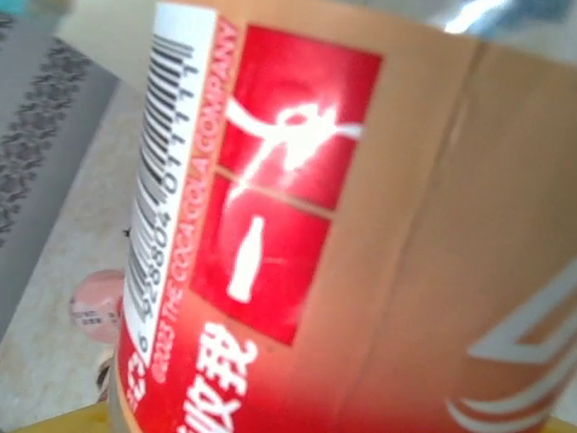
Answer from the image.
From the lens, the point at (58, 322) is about 0.572 m away.
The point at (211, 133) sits 0.054 m from the camera.
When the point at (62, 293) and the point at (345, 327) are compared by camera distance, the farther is the point at (62, 293).
